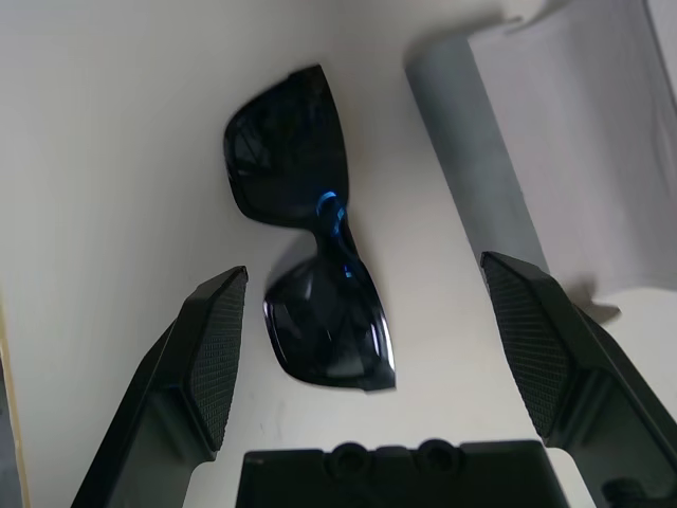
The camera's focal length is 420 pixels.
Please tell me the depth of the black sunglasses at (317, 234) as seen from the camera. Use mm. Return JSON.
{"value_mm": 177}
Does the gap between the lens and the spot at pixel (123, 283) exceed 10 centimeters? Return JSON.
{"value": true}
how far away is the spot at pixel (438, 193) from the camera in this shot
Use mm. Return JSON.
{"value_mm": 207}
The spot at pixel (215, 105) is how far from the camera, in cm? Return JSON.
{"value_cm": 18}
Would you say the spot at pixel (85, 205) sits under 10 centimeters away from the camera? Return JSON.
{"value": false}
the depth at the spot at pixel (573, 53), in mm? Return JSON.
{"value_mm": 206}
